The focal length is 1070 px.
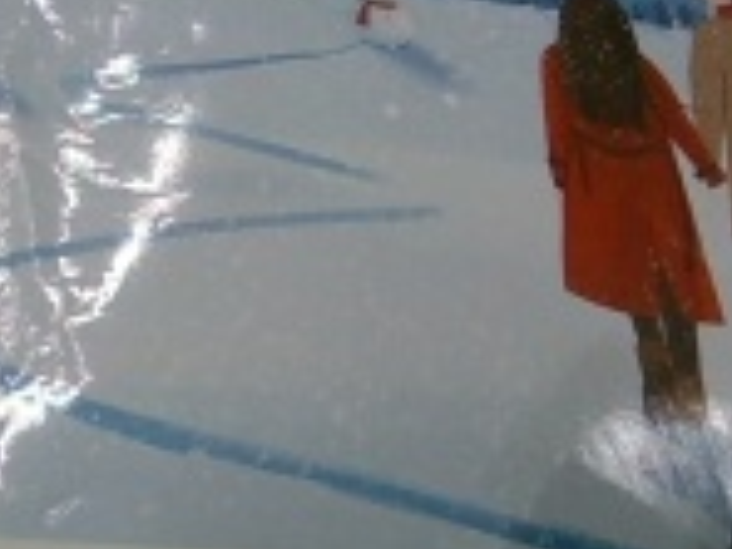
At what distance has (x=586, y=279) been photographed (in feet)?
0.38

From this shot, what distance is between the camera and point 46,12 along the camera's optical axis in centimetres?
11.1

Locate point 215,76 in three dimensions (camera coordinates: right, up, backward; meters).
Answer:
(-0.016, 0.021, -0.114)

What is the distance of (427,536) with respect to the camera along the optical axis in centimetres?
9.6

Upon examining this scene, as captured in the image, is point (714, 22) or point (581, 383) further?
point (714, 22)

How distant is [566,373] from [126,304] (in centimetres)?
4.4

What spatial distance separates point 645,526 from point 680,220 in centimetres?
3.8

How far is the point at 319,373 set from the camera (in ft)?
0.33

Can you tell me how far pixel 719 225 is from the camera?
127 millimetres

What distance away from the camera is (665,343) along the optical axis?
0.12 metres

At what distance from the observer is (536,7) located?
5.26 inches

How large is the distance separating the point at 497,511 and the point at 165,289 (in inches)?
1.44

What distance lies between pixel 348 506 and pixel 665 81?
0.07 m

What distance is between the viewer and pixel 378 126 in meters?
0.12

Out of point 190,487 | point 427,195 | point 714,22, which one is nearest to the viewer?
point 190,487

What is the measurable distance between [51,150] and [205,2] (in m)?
0.03

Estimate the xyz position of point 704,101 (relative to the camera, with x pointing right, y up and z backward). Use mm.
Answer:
(37, 19, -135)

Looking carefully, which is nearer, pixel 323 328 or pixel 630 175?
pixel 323 328

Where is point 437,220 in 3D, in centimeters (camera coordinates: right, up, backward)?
(0.7, 0.5, -11.4)

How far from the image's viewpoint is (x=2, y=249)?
96mm

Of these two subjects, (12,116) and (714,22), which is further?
(714,22)

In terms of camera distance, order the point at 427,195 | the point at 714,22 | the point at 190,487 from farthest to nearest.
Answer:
the point at 714,22 > the point at 427,195 > the point at 190,487
